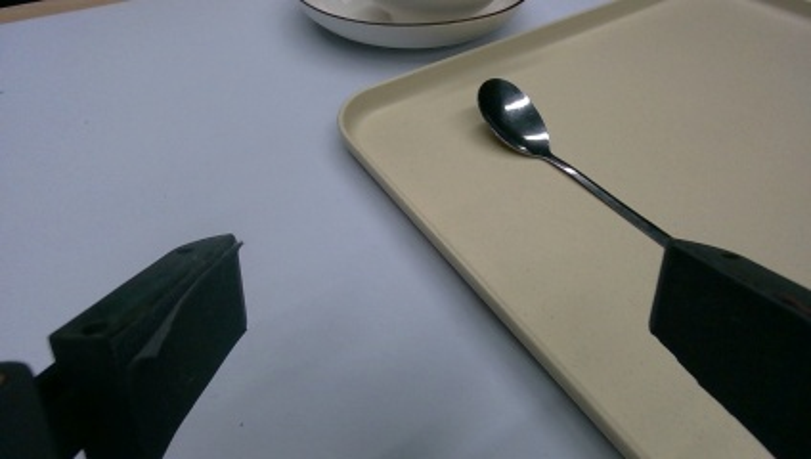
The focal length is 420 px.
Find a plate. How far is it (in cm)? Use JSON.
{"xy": [373, 31], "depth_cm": 26.5}
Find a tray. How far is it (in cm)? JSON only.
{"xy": [666, 81], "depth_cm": 27.7}
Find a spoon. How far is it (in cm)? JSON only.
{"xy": [511, 113], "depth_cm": 22.7}
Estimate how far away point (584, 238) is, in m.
0.193
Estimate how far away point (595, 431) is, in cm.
14.1
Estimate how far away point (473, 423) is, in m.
0.142
